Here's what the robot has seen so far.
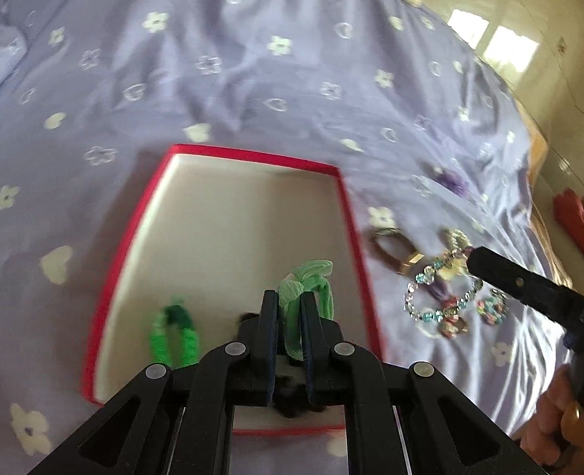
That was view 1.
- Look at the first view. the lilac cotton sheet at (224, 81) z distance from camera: 38.4cm
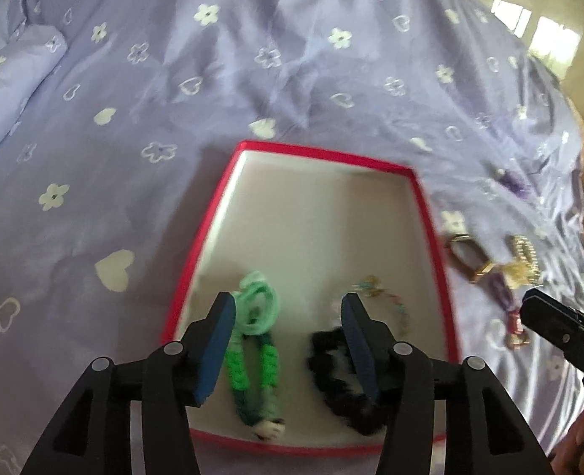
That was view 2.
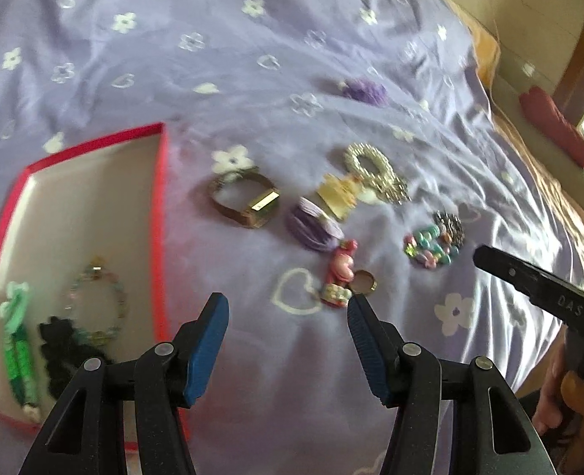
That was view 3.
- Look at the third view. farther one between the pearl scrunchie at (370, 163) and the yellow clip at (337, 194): the pearl scrunchie
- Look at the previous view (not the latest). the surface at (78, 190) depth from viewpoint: 21.3cm
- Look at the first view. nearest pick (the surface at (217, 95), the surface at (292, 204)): the surface at (292, 204)
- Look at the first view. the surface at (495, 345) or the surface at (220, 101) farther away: the surface at (220, 101)
